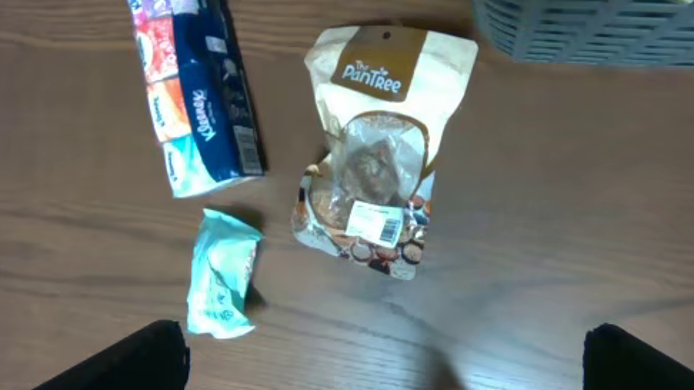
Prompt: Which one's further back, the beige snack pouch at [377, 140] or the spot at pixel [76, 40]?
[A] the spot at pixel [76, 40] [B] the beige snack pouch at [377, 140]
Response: [A]

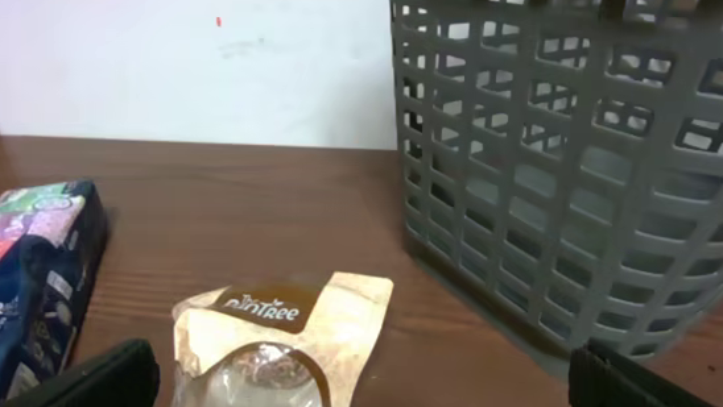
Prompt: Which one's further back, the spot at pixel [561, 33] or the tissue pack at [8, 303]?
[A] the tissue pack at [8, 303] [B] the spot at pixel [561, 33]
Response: [A]

